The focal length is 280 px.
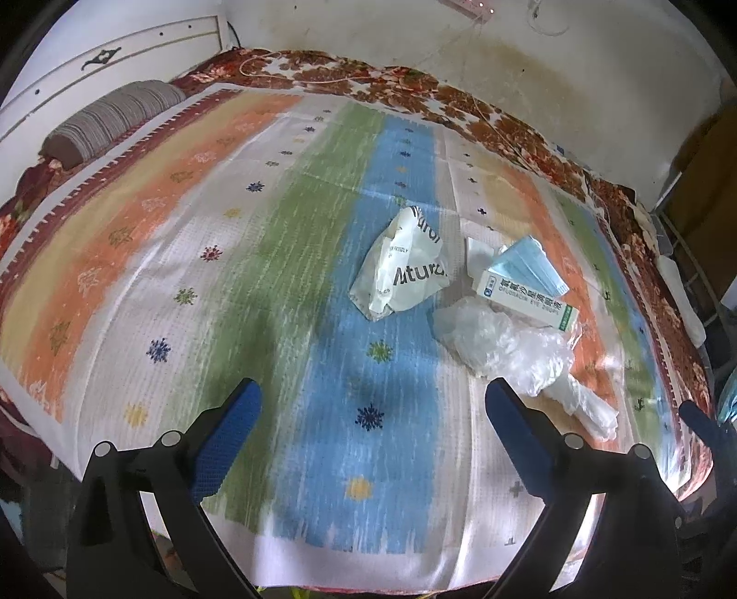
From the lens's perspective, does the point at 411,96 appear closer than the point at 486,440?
No

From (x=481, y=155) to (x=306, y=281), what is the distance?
1.959 feet

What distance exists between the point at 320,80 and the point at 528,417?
96.7cm

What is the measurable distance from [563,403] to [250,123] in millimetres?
682

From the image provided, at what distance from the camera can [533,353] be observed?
219 millimetres

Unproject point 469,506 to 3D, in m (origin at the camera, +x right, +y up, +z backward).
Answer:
(0.081, -0.168, -0.183)

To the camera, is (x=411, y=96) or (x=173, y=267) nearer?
(x=173, y=267)

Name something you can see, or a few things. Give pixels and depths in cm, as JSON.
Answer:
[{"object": "crumpled white paper bag", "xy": [405, 263], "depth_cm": 25.6}, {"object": "small eye-drop box", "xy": [525, 302], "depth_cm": 22.4}, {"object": "blue face mask", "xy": [529, 264], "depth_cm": 24.4}, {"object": "striped bedspread", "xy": [193, 286], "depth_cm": 23.2}]

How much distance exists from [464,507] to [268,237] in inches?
12.81

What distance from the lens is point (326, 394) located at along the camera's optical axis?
0.216 meters

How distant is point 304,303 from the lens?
25.6 centimetres

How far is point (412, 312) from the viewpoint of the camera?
0.285 m

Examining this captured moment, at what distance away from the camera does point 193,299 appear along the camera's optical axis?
22.5 centimetres

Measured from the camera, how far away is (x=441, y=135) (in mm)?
612

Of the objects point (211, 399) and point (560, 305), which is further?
point (560, 305)

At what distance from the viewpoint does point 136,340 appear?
0.604 ft

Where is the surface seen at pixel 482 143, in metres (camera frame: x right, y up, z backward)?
(0.328, 0.485, -0.706)

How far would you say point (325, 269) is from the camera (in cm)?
28.5
